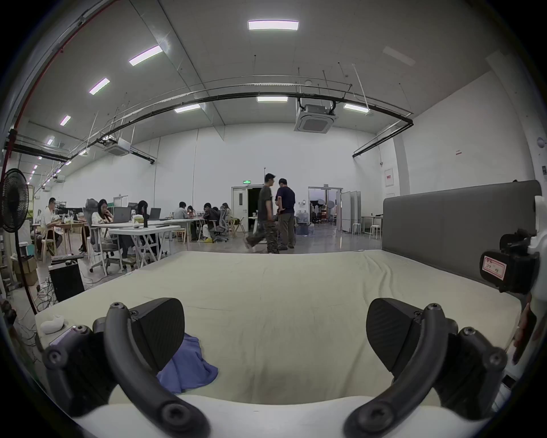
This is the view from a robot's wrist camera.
Q1. I need the depth offset of the point at <238, 194> relative to the point at <338, 248>, please. I need it in m. A rough figure will do.
A1. My estimate is 3.1 m.

